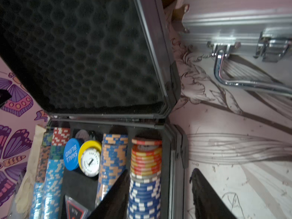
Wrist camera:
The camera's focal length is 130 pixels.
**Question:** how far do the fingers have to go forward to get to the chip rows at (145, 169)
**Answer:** That'd be 27 millimeters.

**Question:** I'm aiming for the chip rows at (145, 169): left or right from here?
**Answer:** I'd say left.

